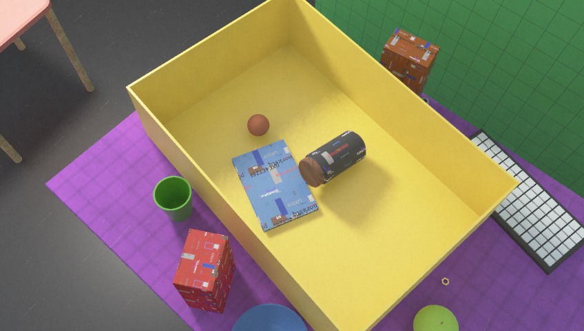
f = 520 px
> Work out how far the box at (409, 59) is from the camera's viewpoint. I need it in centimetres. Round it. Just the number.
101
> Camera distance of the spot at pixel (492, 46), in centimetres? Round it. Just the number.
118
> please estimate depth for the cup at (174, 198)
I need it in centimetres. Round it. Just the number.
102
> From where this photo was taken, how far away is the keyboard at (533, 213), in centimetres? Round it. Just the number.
102
